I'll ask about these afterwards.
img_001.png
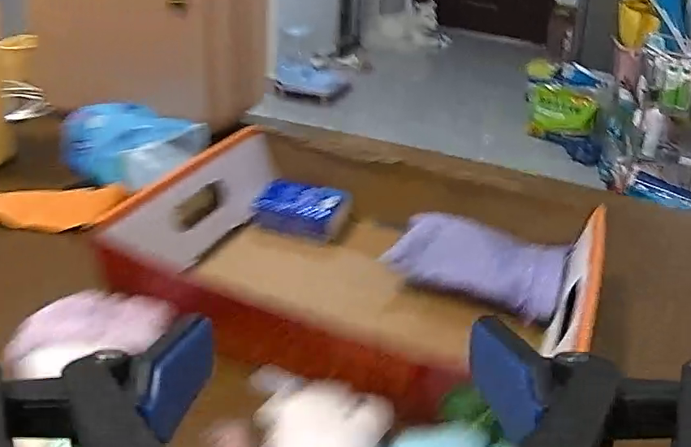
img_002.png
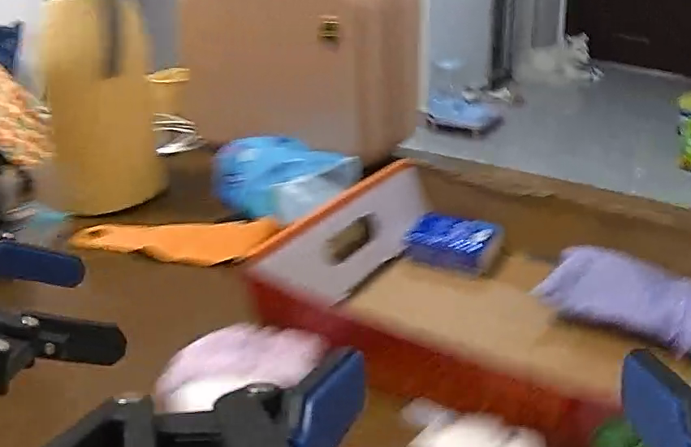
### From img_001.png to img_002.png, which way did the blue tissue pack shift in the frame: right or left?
right

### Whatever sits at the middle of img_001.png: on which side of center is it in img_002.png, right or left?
right

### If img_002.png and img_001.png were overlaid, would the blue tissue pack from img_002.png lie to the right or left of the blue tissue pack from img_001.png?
right

